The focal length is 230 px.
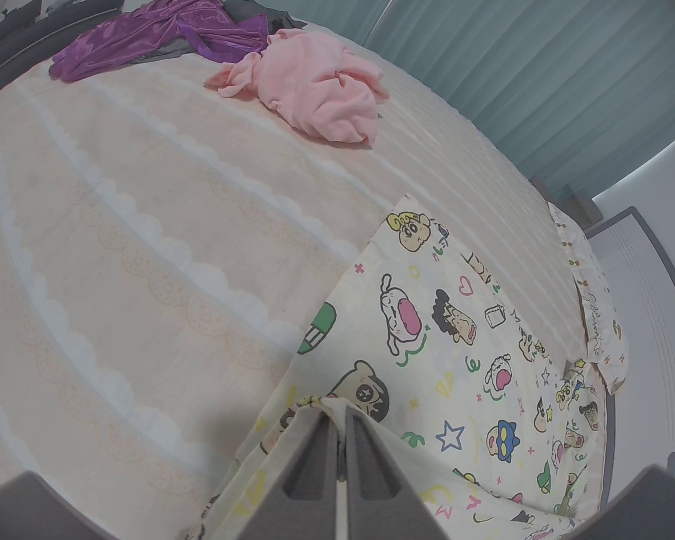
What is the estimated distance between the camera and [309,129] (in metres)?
0.213

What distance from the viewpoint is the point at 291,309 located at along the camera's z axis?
0.130m

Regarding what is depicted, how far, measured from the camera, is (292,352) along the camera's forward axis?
11.9 centimetres

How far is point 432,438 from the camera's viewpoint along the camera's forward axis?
0.400 ft

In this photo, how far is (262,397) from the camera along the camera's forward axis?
101 millimetres

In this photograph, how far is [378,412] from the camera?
0.115 meters

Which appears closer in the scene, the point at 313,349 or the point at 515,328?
the point at 313,349

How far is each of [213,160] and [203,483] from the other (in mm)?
213

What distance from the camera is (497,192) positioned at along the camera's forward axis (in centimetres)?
44.2

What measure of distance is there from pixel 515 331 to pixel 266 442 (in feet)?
0.906

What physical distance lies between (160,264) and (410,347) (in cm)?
17.0

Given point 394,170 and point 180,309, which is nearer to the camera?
point 180,309

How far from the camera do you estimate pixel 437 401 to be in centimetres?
13.9

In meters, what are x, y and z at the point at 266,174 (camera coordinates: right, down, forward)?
(-0.058, -0.079, 0.175)

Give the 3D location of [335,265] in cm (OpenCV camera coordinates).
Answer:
(-0.1, -0.3, 15.8)

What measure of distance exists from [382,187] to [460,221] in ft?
0.409

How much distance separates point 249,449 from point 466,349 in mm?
182

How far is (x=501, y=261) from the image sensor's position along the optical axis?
0.924 feet

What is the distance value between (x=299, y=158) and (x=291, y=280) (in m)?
0.127

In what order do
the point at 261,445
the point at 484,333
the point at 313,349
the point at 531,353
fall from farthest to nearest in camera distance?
the point at 531,353
the point at 484,333
the point at 313,349
the point at 261,445

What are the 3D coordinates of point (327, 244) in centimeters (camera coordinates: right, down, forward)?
(-0.7, -1.9, 16.4)

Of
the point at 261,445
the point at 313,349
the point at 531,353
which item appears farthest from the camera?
the point at 531,353
